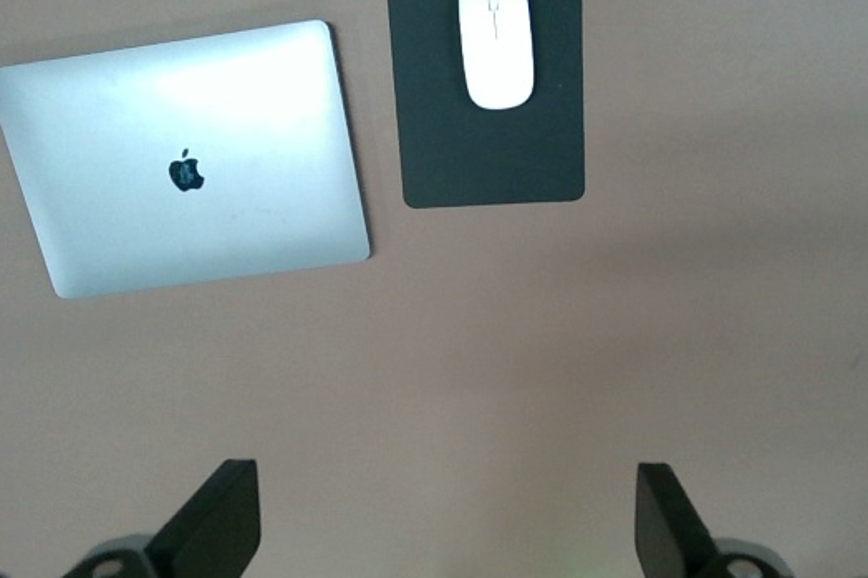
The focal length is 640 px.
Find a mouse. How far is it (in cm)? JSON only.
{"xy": [494, 2], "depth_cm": 52.2}
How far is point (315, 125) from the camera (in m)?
0.56
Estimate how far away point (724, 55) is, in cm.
55.2
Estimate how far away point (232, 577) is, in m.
0.13
